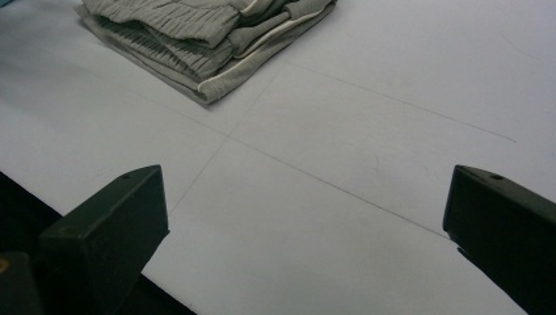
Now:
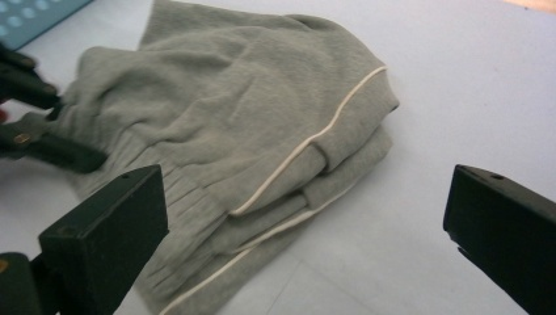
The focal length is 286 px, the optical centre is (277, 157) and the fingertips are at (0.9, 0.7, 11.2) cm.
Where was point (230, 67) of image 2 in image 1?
out of view
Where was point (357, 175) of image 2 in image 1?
[323, 2]
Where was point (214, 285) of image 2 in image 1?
[234, 71]
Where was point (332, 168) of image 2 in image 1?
out of view
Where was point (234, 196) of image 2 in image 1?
[241, 0]
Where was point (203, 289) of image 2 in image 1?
[227, 74]
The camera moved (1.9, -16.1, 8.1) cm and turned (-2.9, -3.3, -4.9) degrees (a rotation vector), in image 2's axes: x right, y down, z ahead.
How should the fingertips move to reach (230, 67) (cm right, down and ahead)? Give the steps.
Match in image 1: out of view, so can't triangulate
Depth ≈ 21.7 cm
Right of the camera = (x - centre x) * depth / focal length = (230 - 277) * 21.7 / 286 = -3.6 cm
Down from the camera = (y - centre y) * depth / focal length = (67 - 157) * 21.7 / 286 = -6.8 cm
Offset = (right, down, depth) - fingertips = (-3.6, -6.8, 21.7) - (0.9, 0.7, 11.2) = (-4.5, -7.5, 10.5) cm
Would the fingertips close on that exact spot? no
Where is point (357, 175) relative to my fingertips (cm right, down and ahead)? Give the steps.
Match in image 1: (323, 2)
Lens distortion: small
With the camera's turn undone = (323, 2) rotated by (2.9, 3.3, 4.9) degrees = (356, -14)
Disparity in y = -14 - 175 = -189 px
Pixels from centre = -14 - 157 = -171 px
Depth = (focal length * move down - pixels from centre * move ahead) / disparity = (286 * (-16.1) - (-171) * 8.1) / (-189) = (-4604.6 - (-1385.1)) / (-189) = -3219.5 / (-189) = 17.0 cm
Right of the camera = (x - centre x) * depth / focal length = (357 - 277) * 17.0 / 286 = 4.8 cm
Down from the camera = (y - centre y) * depth / focal length = (175 - 157) * 17.0 / 286 = 1.1 cm
Offset = (right, down, depth) - fingertips = (4.8, 1.1, 17.0) - (0.9, 0.7, 11.2) = (3.9, 0.4, 5.8) cm
Would the fingertips close on that exact spot? no
